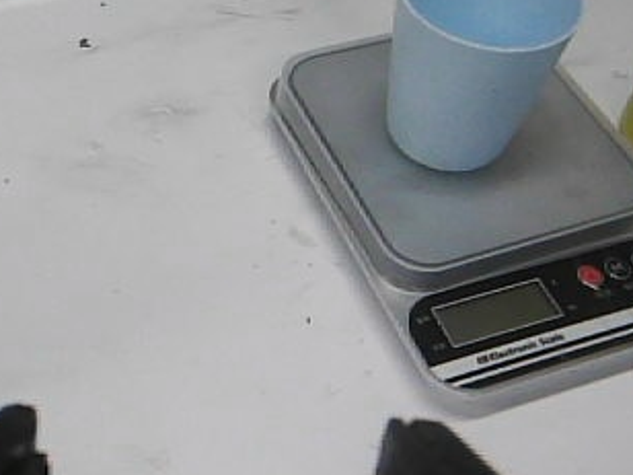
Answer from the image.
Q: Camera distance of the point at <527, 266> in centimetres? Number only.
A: 46
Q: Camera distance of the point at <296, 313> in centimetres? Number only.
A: 45
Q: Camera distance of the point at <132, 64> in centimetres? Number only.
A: 55
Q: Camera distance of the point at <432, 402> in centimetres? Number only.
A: 43
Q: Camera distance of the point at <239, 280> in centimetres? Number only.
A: 46
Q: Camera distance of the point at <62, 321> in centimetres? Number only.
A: 43
